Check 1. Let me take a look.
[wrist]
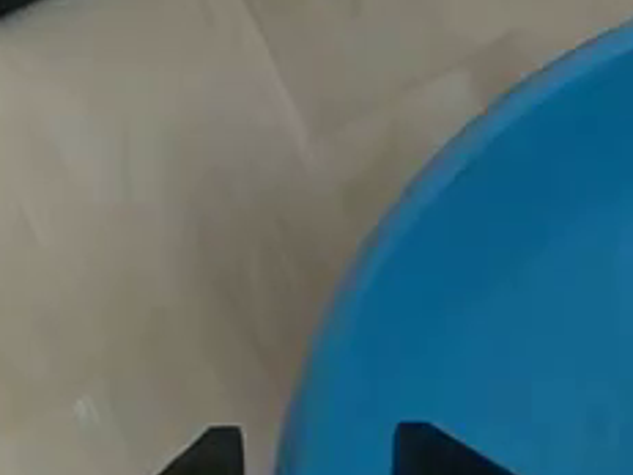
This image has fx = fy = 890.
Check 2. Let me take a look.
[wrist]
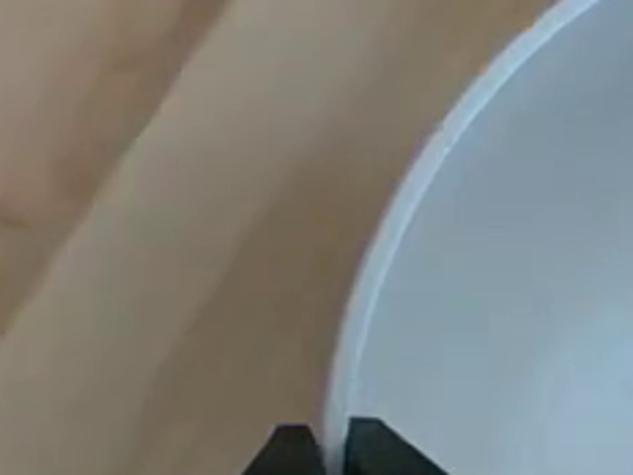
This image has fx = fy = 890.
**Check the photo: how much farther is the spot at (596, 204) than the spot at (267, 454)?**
0.039 metres

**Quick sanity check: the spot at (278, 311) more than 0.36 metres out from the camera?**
No

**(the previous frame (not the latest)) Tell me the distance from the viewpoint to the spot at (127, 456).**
0.178 metres

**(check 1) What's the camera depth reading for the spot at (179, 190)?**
0.177 metres

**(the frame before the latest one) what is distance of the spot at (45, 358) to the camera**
0.175 metres

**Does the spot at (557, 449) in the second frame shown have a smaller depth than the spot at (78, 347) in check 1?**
Yes

